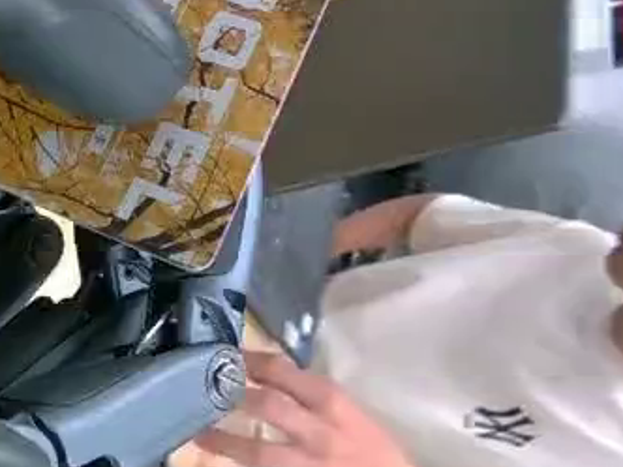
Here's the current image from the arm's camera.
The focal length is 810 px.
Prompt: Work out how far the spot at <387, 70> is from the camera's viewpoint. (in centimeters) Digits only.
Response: 46.1

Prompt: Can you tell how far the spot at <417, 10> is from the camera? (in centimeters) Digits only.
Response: 47.2

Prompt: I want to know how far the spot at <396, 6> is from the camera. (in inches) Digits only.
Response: 19.1

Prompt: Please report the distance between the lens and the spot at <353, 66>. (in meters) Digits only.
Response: 0.481

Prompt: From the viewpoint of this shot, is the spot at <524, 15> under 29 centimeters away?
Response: No.

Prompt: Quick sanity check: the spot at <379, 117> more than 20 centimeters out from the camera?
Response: Yes.

